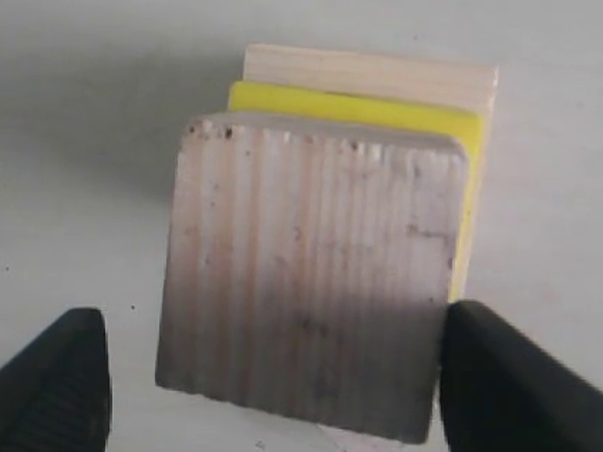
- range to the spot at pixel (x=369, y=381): 12cm
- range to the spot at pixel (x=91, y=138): 33cm
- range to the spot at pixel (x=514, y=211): 30cm
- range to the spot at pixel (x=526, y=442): 9cm
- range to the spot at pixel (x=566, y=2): 28cm
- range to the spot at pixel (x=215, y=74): 31cm
